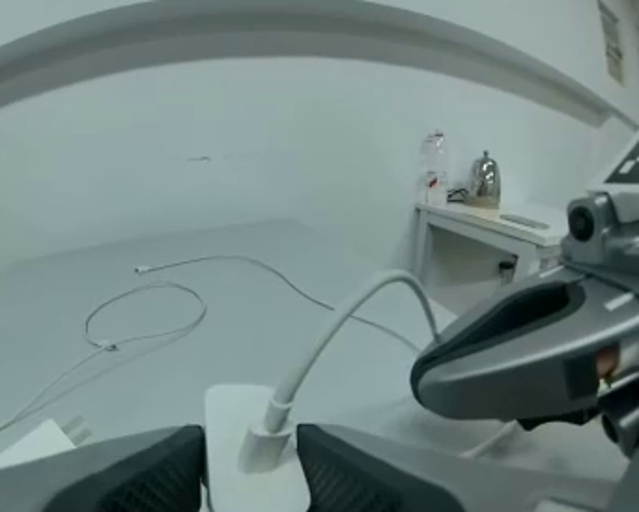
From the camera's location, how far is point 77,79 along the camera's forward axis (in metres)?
0.695

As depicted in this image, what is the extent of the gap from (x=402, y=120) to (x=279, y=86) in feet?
1.651

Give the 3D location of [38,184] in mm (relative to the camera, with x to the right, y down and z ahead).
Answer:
(-1010, -314, 720)

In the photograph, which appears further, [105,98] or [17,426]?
[105,98]

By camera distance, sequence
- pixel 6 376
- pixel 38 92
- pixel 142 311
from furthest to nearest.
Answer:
pixel 38 92 > pixel 142 311 > pixel 6 376

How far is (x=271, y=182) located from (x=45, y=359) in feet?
2.981

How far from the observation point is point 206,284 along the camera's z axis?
44.2 cm

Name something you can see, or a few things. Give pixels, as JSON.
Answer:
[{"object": "limp cable", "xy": [326, 333]}]

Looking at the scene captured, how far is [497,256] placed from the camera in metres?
1.443

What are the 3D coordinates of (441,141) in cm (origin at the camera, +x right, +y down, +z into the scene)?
(51.2, -47.4, 114.9)

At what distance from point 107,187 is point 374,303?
38.81 inches

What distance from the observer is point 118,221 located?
2.843 feet

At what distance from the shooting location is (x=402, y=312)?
36.3cm

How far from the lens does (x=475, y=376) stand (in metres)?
0.100

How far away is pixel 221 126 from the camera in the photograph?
3.013 feet

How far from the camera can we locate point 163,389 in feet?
0.689

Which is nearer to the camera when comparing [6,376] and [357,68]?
[6,376]

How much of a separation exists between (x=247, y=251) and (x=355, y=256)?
0.787 feet
